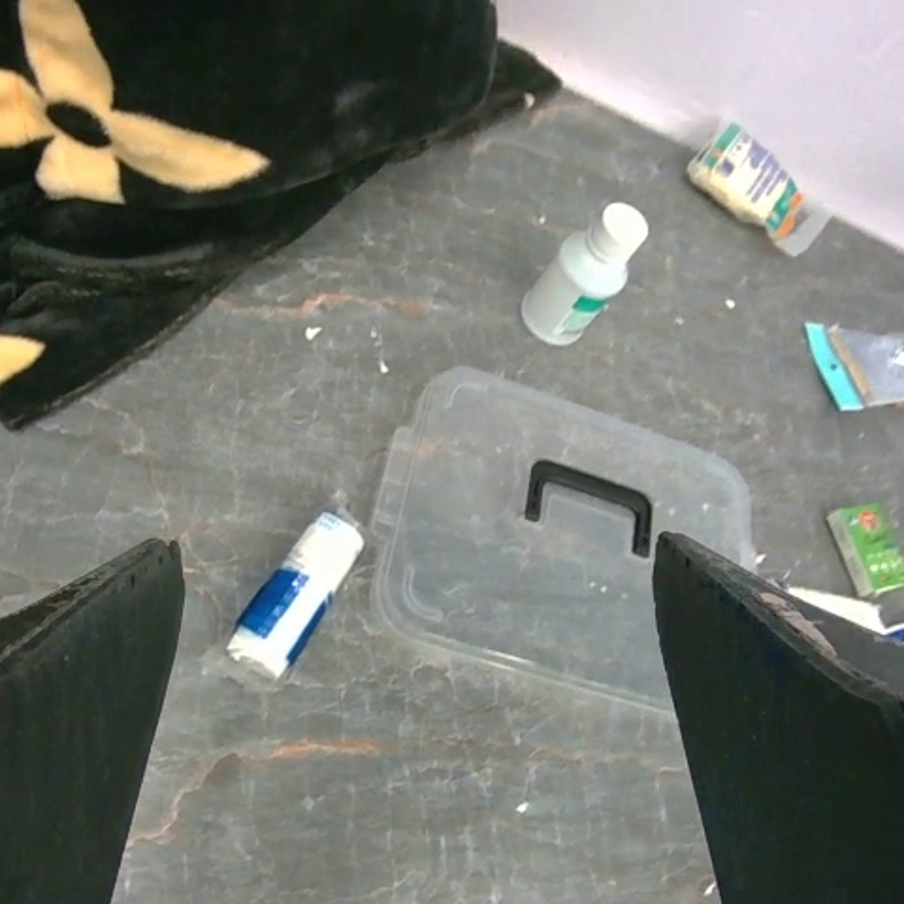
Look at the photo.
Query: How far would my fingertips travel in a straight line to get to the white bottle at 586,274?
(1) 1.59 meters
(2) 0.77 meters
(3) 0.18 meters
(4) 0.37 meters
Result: (4) 0.37 meters
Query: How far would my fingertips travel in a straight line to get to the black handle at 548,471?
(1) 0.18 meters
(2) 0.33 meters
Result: (2) 0.33 meters
